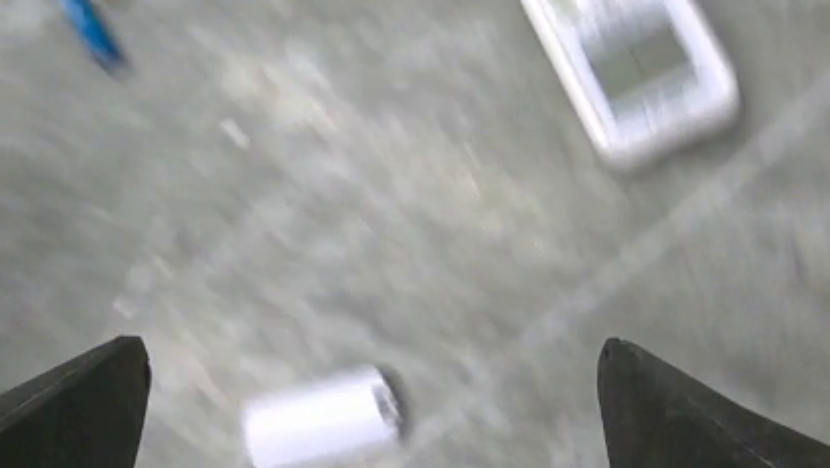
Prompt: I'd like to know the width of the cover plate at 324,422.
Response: About 3 centimeters

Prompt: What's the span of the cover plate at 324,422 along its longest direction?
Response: About 6 centimeters

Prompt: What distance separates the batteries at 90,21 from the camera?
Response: About 34 centimeters

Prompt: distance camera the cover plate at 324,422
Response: About 29 centimeters

